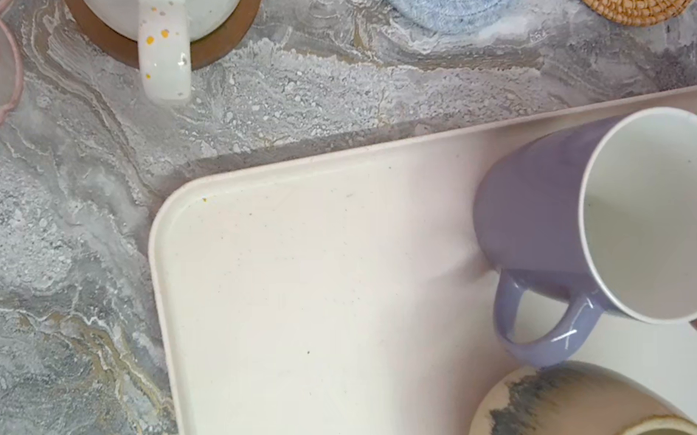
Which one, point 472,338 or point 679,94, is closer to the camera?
point 472,338

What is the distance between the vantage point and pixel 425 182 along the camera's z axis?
0.30m

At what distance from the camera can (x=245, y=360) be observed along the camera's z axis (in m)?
0.26

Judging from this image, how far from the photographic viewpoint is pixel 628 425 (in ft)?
0.74

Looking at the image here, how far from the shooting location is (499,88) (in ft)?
1.04

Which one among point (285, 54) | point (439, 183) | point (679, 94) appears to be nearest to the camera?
point (285, 54)

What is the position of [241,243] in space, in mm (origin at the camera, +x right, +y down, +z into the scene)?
(-59, 13, 261)

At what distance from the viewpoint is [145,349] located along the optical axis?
0.25m

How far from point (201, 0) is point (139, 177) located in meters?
0.10

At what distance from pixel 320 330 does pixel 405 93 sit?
0.447 feet

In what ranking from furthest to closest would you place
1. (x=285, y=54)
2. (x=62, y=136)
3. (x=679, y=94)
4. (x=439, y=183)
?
1. (x=679, y=94)
2. (x=439, y=183)
3. (x=285, y=54)
4. (x=62, y=136)

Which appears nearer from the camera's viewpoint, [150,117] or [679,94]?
[150,117]

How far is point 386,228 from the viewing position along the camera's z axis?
288mm

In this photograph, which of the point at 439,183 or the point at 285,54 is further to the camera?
the point at 439,183

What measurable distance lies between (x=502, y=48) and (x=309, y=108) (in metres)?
0.13

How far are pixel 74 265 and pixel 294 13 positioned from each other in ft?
0.57

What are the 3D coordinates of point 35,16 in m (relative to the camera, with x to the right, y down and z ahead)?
(-0.162, -0.097, 0.232)

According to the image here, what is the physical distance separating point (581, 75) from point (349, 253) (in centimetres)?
18.4

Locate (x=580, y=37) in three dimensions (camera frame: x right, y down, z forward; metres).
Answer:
(0.142, -0.106, 0.336)

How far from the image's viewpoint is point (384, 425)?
0.29 metres

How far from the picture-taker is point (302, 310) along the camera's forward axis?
0.892ft

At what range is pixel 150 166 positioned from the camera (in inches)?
9.82

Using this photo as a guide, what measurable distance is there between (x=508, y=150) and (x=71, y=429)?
0.28m
